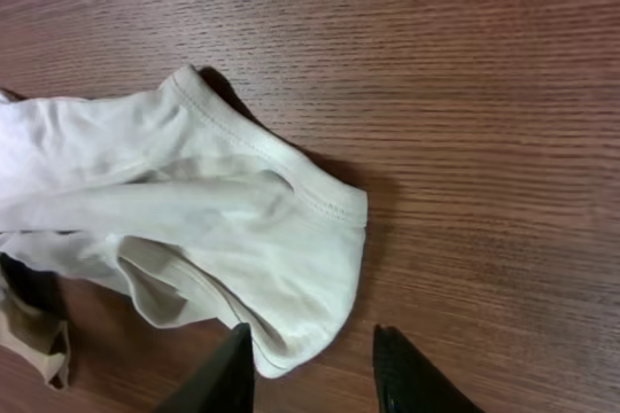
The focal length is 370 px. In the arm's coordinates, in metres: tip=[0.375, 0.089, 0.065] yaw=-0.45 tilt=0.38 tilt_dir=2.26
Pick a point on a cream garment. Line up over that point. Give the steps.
Cream garment: pixel (133, 191)
Going straight down, the gripper lands at: (383, 241)
Offset right in the picture ≈ -0.134 m
Offset up in the picture ≈ 0.013 m
Picture right, in the arm's axes = (cos(yaw), sin(yaw)) = (cos(-0.45), sin(-0.45)) = (0.900, -0.435)
Picture up, in the arm's axes = (-sin(yaw), cos(yaw)) = (0.435, 0.900)
Move = offset right × picture right + offset up × picture up = -0.134 × (0.900, -0.435) + 0.013 × (0.435, 0.900) = (-0.115, 0.070) m
New position = tip + move = (0.375, 0.089) + (-0.115, 0.070) = (0.260, 0.159) m
Length of the move = √((-0.115)² + 0.070²) = 0.135 m
Already lined up (within 0.02 m)? 0.135 ≥ 0.02, so no
